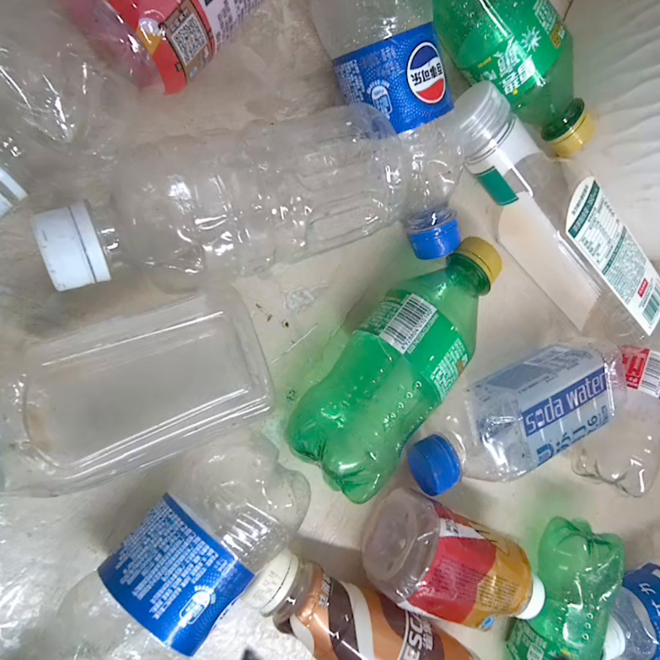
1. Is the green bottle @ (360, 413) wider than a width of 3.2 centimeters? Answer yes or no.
Yes
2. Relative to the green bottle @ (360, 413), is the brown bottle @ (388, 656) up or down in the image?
Down
